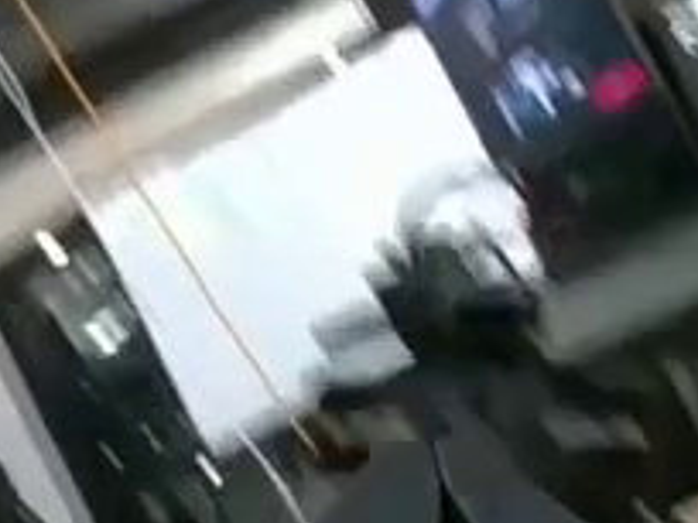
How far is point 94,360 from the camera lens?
391.0cm

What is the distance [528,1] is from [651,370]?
0.493 m

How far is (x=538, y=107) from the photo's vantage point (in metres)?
1.487

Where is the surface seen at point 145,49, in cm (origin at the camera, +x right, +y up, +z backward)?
(-71.3, 74.1, -390.5)

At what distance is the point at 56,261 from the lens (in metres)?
3.930

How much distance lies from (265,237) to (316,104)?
0.453 meters

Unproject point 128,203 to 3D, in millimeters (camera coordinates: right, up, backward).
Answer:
(-719, 188, -3625)

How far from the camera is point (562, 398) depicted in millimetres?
624

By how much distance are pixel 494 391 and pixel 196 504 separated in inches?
134.42

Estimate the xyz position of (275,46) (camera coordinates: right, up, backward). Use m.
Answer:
(-0.254, 0.742, -3.855)

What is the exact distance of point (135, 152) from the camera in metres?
3.897

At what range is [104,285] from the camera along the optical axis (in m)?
3.910

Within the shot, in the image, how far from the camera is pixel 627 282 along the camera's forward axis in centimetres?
153.8

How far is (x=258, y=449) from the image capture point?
140.63 inches

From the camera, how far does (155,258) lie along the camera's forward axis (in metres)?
3.598
